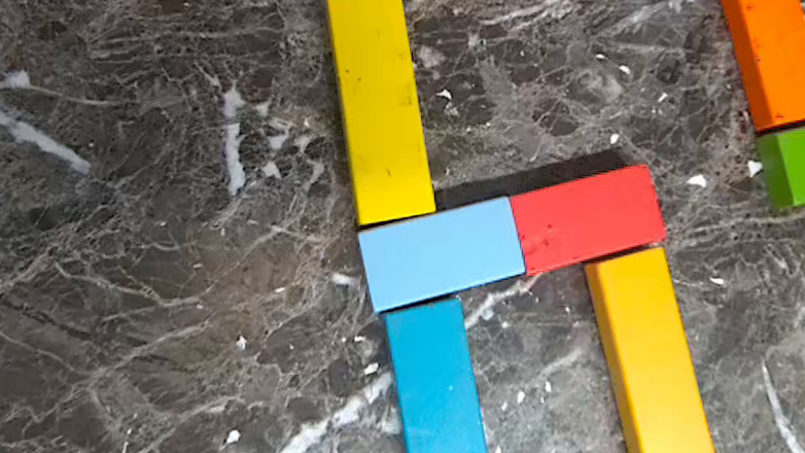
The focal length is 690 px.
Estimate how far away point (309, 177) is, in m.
0.273
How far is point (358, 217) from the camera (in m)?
0.263
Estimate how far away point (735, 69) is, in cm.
31.1
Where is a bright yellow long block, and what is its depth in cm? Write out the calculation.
Position in the image: (364, 3)
Edge pixels: (340, 104), (416, 92)
Size in pixels = sqrt((416 - 340)^2 + (104 - 92)^2) = 77 px
True size ≈ 2.9 cm
Depth = focal length * true size / size in pixels = 690 * 2.9 / 77 = 26.0 cm
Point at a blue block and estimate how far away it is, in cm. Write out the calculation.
Position in the image: (426, 329)
Edge pixels: (406, 448), (484, 435)
Size in pixels = sqrt((484 - 406)^2 + (448 - 435)^2) = 79 px
True size ≈ 2.9 cm
Depth = focal length * true size / size in pixels = 690 * 2.9 / 79 = 25.3 cm
